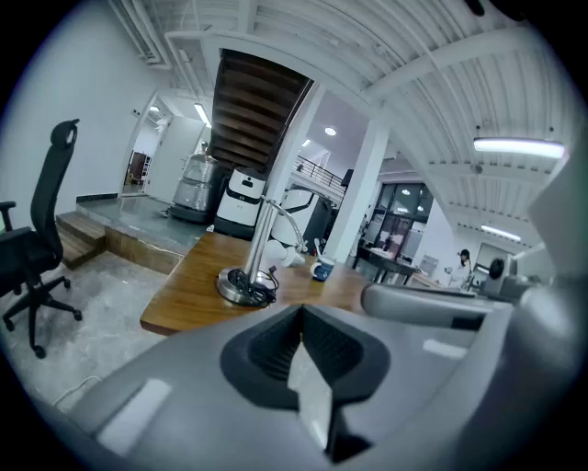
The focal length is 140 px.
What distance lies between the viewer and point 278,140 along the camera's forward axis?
219.2 cm

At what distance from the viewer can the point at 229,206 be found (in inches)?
72.82

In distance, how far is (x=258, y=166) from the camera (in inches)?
104.22

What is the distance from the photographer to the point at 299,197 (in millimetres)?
1778

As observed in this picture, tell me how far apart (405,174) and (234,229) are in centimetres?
683.5

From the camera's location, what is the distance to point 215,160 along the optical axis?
1.81 metres

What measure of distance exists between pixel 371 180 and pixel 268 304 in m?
1.70

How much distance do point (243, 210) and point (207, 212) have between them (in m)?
0.65

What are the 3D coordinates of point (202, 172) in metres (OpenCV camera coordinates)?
(-1.395, -0.939, 1.725)

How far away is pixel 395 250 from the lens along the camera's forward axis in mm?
5352

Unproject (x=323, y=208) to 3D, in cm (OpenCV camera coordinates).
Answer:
(36.7, -36.5, 181.5)

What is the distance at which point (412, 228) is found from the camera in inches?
188.50

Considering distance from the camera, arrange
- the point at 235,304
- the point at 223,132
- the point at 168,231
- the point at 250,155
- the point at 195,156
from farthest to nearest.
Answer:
the point at 250,155 → the point at 223,132 → the point at 195,156 → the point at 168,231 → the point at 235,304

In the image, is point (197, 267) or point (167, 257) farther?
point (167, 257)

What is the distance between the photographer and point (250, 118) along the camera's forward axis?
68.33 inches

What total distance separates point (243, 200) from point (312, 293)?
1783 mm

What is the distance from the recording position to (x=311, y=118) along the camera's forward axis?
1283 mm

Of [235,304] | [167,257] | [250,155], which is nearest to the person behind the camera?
[235,304]

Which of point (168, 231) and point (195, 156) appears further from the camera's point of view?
point (195, 156)

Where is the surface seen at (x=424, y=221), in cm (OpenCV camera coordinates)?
(503.4, -56.2, 426.6)

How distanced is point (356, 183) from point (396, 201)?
19.503 ft

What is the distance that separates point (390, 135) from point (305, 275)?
7.558ft

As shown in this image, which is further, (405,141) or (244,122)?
(244,122)
